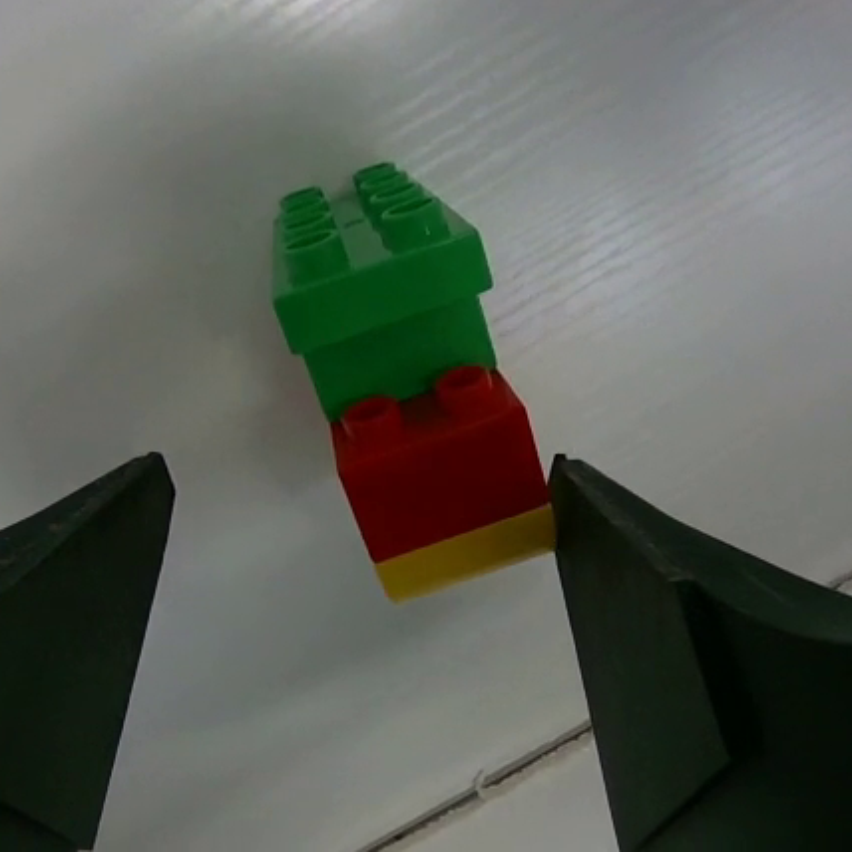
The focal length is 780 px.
Q1. Would a gripper moving from the yellow brick at (518,538) to the green brick at (381,273) need to go rightward in the frame?
A: no
B: yes
A1. A

Q2. Scanning the photo from the right edge inward, does the yellow brick at (518,538) show up earlier than the green brick at (381,273)?
A: yes
B: no
A2. A

Q3. Starting a slow upward pan at the bottom of the picture, which would a viewer see before the other: the yellow brick at (518,538) or the green brick at (381,273)?
A: the green brick
B: the yellow brick
A3. B

